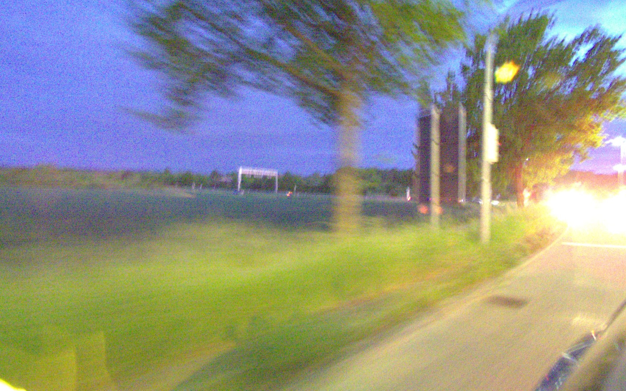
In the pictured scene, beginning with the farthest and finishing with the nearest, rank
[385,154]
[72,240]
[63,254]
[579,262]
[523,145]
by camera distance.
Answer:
[523,145] > [72,240] > [63,254] > [579,262] > [385,154]

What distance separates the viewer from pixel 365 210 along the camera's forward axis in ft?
156

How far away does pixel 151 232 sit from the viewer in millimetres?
20998

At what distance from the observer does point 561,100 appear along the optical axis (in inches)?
669

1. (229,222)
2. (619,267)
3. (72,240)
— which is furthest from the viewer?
(229,222)

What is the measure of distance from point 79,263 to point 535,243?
14825 millimetres

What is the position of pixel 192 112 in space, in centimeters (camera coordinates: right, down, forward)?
(-256, -170, 696)

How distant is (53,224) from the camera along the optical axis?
24.8 metres

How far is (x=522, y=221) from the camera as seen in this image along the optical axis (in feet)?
34.1

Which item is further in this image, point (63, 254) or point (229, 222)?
point (229, 222)

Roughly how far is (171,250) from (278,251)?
481 centimetres

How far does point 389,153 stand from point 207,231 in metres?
17.8

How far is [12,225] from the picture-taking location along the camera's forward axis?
23.3 meters

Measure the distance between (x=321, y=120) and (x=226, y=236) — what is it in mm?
12029

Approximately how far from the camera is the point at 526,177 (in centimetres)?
2250

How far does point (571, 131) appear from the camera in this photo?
17.8m

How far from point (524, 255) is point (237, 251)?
10.5 m

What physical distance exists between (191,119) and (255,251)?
28.2 ft

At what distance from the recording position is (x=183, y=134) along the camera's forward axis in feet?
23.3

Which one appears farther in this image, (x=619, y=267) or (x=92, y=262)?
(x=92, y=262)

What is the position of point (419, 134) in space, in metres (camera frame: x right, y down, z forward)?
(3.45, -1.91, 10.81)

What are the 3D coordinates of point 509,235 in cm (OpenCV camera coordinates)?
(493, 98, 845)

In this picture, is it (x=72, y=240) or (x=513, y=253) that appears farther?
(x=72, y=240)
